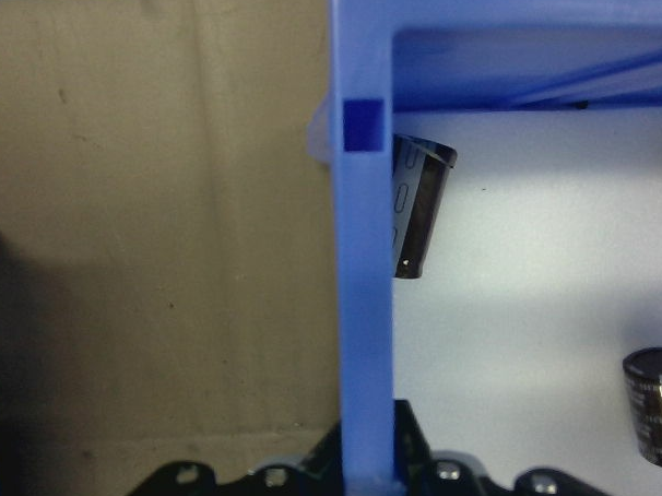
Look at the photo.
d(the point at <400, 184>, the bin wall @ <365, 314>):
0.10 m
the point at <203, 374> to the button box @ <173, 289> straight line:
Not in view
